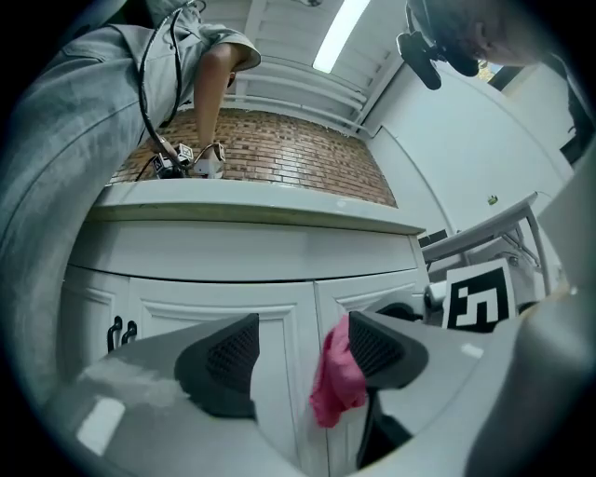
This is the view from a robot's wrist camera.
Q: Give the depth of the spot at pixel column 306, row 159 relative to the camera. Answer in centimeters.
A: Approx. 106.6cm
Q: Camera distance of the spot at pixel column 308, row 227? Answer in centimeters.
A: Approx. 24.6cm
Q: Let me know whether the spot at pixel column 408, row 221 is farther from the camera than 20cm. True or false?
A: True
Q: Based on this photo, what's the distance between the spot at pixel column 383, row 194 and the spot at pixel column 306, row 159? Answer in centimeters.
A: Approx. 81.2cm
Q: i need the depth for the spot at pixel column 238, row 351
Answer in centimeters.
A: Approx. 7.7cm
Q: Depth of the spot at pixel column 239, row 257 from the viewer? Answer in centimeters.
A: Approx. 19.4cm
